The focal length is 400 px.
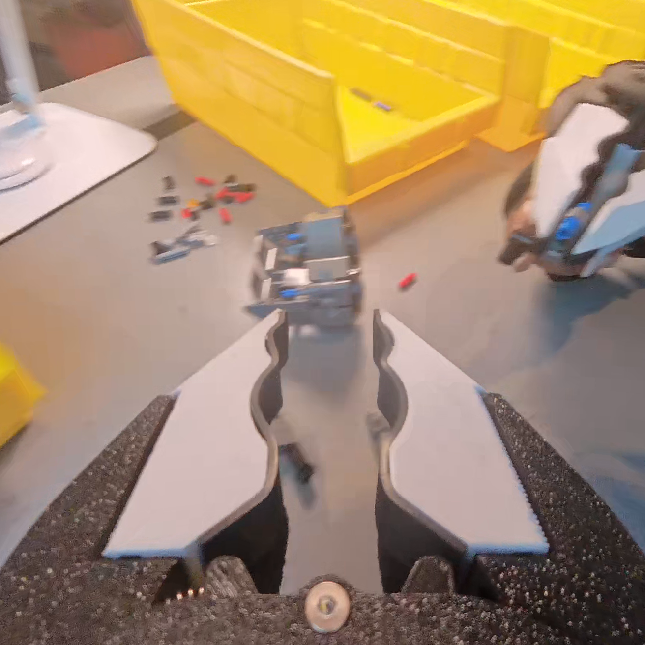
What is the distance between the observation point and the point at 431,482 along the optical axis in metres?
0.071

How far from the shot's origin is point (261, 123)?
35.3 centimetres

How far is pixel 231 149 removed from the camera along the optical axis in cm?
40.8

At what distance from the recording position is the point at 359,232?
0.329 metres

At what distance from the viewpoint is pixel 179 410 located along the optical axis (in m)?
0.090

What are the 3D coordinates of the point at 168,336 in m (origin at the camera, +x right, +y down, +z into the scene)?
(-0.095, 0.009, 0.253)

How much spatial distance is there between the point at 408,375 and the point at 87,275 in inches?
10.44

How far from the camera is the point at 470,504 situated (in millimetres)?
66

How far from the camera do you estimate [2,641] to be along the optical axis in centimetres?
5.0

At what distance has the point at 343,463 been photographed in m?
0.200

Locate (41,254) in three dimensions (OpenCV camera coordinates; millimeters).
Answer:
(-200, -47, 298)

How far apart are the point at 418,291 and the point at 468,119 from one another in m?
0.185

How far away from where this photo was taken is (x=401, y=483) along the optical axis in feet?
0.232

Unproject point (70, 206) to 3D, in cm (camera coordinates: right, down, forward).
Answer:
(-20.1, -9.1, 33.7)
